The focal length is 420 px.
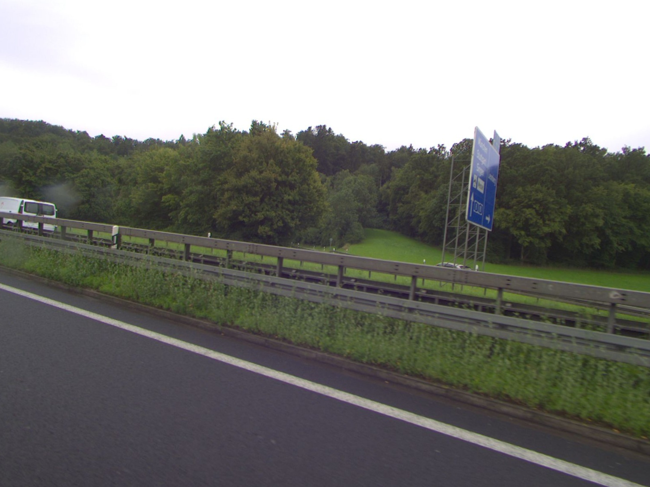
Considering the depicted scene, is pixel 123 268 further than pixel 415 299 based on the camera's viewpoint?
Yes

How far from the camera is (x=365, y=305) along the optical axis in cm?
688

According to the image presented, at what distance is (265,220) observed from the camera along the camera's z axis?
37.1 meters

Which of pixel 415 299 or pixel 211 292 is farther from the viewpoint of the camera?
pixel 211 292

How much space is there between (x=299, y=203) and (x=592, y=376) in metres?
32.7

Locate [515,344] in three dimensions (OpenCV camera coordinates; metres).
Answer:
(2.88, 1.48, 6.49)

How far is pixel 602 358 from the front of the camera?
17.5ft

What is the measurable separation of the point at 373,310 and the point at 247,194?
31870 mm

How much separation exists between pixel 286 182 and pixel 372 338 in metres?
34.2

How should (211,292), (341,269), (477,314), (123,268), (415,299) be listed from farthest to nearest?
(123,268) > (211,292) > (341,269) > (415,299) > (477,314)

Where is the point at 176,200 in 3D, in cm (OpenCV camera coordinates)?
(-1862, -516, 5288)

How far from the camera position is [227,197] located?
35.9 m

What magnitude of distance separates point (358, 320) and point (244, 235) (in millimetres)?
31651

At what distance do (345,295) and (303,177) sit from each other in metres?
31.2

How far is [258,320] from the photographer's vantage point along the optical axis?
7325 mm

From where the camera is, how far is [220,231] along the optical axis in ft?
145

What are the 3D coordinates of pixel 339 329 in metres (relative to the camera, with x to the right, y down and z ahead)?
(0.22, 1.35, 6.90)

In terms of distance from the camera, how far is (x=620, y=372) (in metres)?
5.21

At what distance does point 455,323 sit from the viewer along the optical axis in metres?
6.18

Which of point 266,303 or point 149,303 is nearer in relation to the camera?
point 266,303

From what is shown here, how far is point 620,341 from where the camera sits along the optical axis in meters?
5.24

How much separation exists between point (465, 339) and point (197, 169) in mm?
40290

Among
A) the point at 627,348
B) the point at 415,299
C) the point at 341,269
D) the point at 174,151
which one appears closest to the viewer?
the point at 627,348
